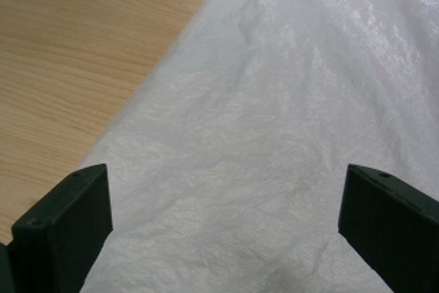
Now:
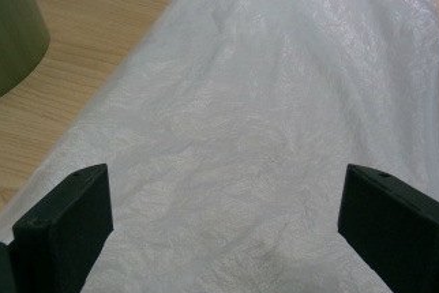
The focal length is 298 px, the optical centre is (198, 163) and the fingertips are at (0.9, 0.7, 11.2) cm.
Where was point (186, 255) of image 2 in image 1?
[221, 275]
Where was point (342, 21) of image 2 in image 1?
[374, 32]
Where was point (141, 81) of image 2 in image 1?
[169, 92]
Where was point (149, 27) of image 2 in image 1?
[175, 38]
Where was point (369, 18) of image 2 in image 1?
[402, 29]
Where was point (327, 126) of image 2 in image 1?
[364, 142]
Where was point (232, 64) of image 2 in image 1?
[261, 76]
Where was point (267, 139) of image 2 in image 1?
[302, 155]
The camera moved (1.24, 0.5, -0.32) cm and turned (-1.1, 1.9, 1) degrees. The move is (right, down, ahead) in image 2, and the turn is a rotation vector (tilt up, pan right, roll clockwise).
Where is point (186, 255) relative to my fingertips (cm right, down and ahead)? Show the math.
Same point in image 1: (221, 275)
Lens distortion: small
Without the rotation = (221, 275) rotated by (1.1, -1.9, -1) degrees = (213, 268)
Shift in x = 213 − 186 = 27 px
Pixels from centre = 213 − 198 = 15 px
Depth = (focal length × move right − pixels from centre × move ahead) / shift = (298 × 1.24 − 15 × (-0.32)) / 27 = (369.52 − (-4.8)) / 27 = 374.32 / 27 = 13.9 cm
Right of the camera = (x − centre x) × depth / focal length = (186 − 198) × 13.9 / 298 = -0.6 cm
Down from the camera = (y − centre y) × depth / focal length = (255 − 163) × 13.9 / 298 = 4.3 cm
Offset = (right, down, depth) − fingertips = (-0.6, 4.3, 13.9) − (0.9, 0.7, 11.2) = (-1.5, 3.6, 2.7) cm
Between the fingers? no
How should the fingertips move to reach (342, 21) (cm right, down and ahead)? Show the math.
Same point in image 1: (374, 32)
Lens distortion: small
Without the rotation = (374, 32) rotated by (1.1, -1.9, -1) degrees = (360, 25)
Shift in x = 360 − 342 = 18 px
Pixels from centre = 360 − 198 = 162 px
Depth = (focal length × move right − pixels from centre × move ahead) / shift = (298 × 1.24 − 162 × (-0.32)) / 18 = (369.52 − (-51.84)) / 18 = 421.36 / 18 = 23.4 cm
Right of the camera ≈ 11.5 cm
Down from the camera ≈ -11.3 cm
Offset = (right, down, depth) − fingertips = (11.5, -11.3, 23.4) − (0.9, 0.7, 11.2) = (10.6, -12.0, 12.2) cm
Between the fingers? no
